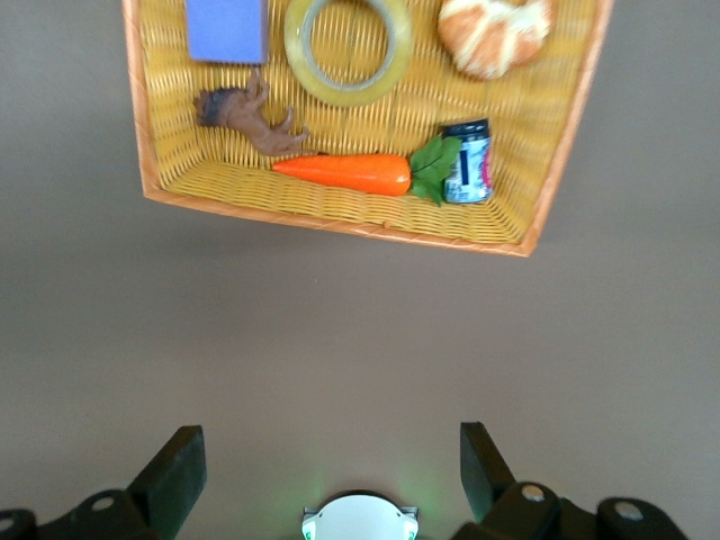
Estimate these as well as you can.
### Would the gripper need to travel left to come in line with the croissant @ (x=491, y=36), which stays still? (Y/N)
N

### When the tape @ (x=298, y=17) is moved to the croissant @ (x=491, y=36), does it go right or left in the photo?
Right

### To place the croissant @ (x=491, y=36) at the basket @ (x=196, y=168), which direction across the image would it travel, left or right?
Left

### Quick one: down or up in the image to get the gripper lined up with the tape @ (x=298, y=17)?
Up

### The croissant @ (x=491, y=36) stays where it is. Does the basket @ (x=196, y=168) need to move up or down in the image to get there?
Up

